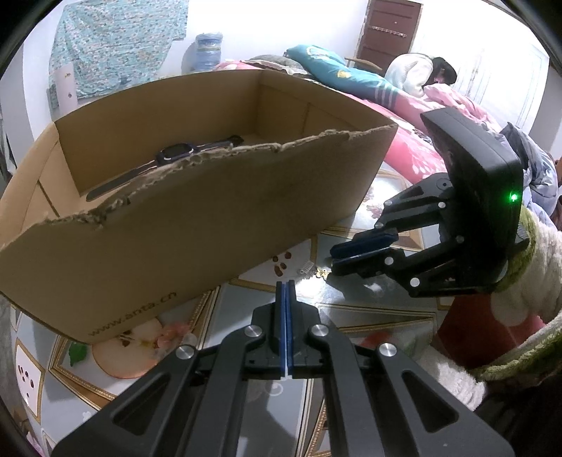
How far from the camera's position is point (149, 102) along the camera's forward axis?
186mm

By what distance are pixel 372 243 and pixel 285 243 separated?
0.072 meters

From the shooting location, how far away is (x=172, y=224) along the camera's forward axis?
8.5 cm

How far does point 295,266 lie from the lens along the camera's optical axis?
0.180m

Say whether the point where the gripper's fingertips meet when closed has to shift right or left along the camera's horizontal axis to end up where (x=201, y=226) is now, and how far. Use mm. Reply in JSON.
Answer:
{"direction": "left", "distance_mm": 38}

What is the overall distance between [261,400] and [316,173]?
0.148 meters

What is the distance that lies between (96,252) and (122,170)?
225mm

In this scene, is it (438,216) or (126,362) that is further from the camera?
(438,216)

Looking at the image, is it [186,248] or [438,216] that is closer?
[186,248]

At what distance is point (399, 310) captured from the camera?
0.166 meters

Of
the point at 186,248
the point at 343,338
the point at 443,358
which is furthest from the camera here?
the point at 443,358

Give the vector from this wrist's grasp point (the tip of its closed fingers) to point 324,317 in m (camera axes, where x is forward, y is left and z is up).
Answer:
(0.024, -0.033, -0.027)

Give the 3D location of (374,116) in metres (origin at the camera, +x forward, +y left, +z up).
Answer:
(0.164, -0.086, 0.112)

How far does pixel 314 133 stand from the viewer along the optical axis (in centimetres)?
23.1

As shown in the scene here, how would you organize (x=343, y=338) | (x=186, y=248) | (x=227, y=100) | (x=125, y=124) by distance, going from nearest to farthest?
(x=343, y=338) → (x=186, y=248) → (x=125, y=124) → (x=227, y=100)

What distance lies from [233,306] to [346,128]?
7.73 inches

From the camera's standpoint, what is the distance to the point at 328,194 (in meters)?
0.159

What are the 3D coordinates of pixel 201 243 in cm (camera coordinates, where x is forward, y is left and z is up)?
(10.8, 4.2, -0.3)

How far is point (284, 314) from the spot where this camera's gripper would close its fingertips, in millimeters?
41

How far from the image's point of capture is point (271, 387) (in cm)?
11.6

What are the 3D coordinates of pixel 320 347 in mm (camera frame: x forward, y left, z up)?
(71, -15, -40)

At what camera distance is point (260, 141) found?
301 millimetres

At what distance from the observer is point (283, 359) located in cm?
6.9

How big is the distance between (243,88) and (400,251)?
283mm

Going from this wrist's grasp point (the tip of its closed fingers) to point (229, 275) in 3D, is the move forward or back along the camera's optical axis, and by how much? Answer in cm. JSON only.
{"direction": "forward", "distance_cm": 2.6}

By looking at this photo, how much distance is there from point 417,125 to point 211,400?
74.7 centimetres
